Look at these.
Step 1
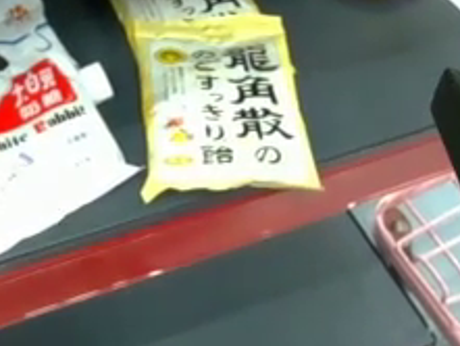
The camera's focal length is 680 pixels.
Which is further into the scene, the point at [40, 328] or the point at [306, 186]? point at [40, 328]
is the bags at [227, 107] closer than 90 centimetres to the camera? yes
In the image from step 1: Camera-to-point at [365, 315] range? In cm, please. 93.8
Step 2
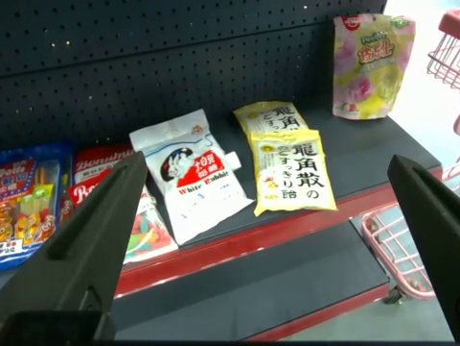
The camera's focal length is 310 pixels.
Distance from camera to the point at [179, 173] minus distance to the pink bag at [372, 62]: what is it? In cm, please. -9.6
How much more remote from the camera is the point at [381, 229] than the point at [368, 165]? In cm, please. 35.9
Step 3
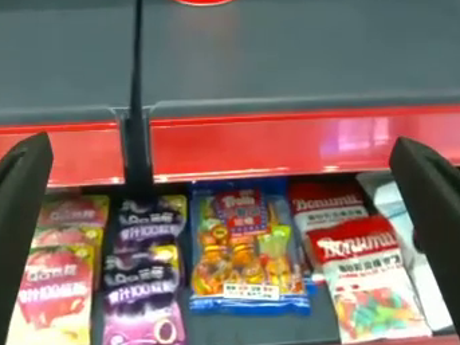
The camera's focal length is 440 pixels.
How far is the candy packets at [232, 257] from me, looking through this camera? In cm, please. 63.1
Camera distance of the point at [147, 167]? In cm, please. 27.4
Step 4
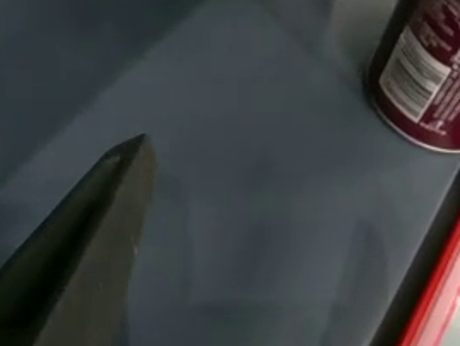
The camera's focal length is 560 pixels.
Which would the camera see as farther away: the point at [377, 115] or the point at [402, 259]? point at [377, 115]
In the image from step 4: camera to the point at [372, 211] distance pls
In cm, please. 20.9
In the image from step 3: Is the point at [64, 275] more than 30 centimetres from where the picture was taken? yes
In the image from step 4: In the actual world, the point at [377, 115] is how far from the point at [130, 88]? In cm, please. 10.1
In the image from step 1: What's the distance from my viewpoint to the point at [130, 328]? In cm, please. 86.9
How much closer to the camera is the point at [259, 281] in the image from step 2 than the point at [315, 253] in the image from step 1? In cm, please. 13.5
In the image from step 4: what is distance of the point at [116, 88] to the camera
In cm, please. 23.5
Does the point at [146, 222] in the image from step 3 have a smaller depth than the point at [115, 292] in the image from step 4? no
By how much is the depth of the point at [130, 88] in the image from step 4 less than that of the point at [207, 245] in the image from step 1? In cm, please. 29.4
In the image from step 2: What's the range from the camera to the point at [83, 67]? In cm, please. 53.8
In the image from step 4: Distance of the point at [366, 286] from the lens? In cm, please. 19.3
